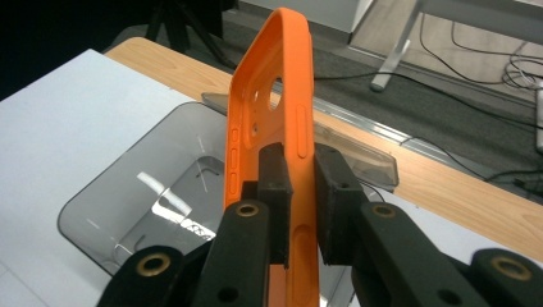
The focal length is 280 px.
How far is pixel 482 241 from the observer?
312 millimetres

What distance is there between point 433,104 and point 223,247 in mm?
1591

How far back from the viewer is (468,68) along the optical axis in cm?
156.1

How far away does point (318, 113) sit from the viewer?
45.9cm

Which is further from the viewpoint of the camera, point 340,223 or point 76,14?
point 76,14

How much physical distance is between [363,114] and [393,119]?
14.6 centimetres

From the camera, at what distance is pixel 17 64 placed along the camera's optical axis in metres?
0.992

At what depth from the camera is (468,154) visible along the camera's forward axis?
47.69 inches

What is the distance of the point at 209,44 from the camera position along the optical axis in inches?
59.95

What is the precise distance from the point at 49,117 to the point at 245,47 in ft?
4.725

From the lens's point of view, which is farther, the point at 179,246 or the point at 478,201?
the point at 478,201

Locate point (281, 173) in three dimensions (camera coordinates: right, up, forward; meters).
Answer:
(0.003, -0.006, 0.083)

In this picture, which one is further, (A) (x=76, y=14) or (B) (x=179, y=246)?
(A) (x=76, y=14)

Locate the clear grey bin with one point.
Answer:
(129, 206)

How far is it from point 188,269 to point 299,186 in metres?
0.044

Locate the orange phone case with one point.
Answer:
(273, 128)

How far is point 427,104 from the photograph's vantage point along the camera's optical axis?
1.387 m

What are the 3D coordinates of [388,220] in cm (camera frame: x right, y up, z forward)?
(2.8, -1.6, 6.6)

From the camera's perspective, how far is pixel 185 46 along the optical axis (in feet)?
5.297
